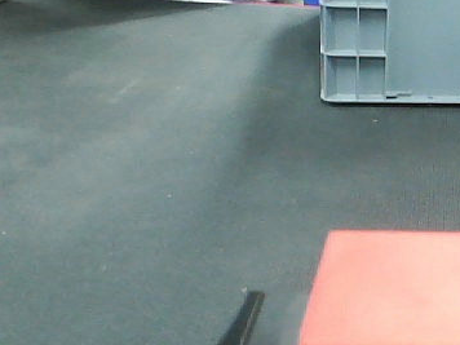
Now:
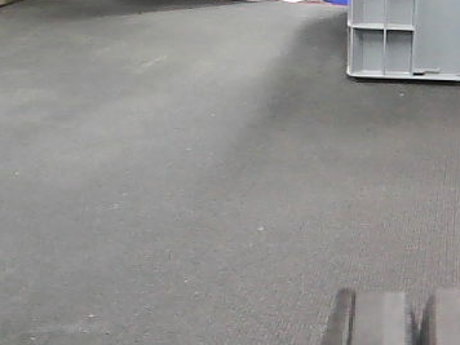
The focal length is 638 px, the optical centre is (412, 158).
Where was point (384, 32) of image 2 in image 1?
[356, 59]
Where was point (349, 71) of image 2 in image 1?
[323, 96]
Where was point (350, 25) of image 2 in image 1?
[323, 52]
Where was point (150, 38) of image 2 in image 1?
[122, 56]
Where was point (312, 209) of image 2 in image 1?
[292, 265]
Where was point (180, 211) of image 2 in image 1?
[166, 272]
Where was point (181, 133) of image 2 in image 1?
[161, 176]
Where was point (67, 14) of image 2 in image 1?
[36, 28]
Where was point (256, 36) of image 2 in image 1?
[229, 51]
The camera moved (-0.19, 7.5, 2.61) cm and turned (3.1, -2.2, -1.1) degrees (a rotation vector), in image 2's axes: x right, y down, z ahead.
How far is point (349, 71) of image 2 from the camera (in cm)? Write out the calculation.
Match in image 1: (323, 96)
Lens distortion: small
Without the rotation = (323, 96) rotated by (-3.1, 2.2, 1.1) degrees = (349, 129)
Disparity in y = 129 − 71 = 58 px
Pixels from centre = 129 − 158 = -29 px
Depth = (focal length × move down − pixels from centre × move ahead) ÷ disparity = (638 × 7.5 − (-29) × 2.61) ÷ 58 = (4785 − (-75.69)) ÷ 58 = 4860.69 ÷ 58 = 83.8 cm
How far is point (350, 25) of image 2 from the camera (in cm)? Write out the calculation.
Match in image 1: (323, 52)
Lens distortion: small
Without the rotation = (323, 52) rotated by (-3.1, 2.2, 1.1) degrees = (350, 86)
Disparity in y = 86 − 25 = 61 px
Pixels from centre = 86 − 158 = -72 px
Depth = (focal length × move down − pixels from centre × move ahead) ÷ disparity = (638 × 7.5 − (-72) × 2.61) ÷ 61 = (4785 − (-187.92)) ÷ 61 = 4972.92 ÷ 61 = 81.5 cm
